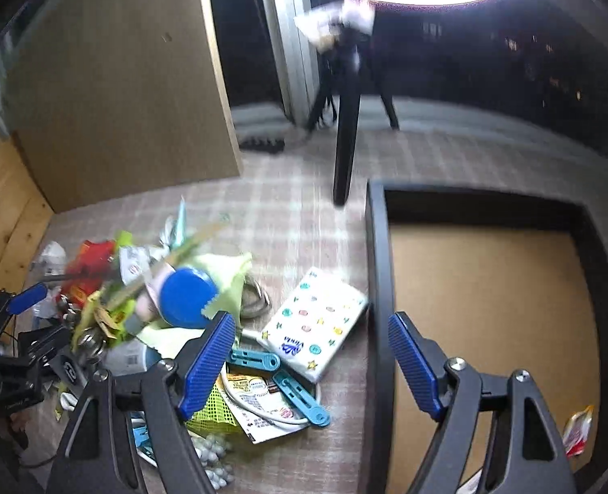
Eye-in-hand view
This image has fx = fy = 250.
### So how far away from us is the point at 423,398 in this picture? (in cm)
6.7cm

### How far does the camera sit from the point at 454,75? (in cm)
28.5cm

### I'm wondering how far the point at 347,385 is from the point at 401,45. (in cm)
44.2cm

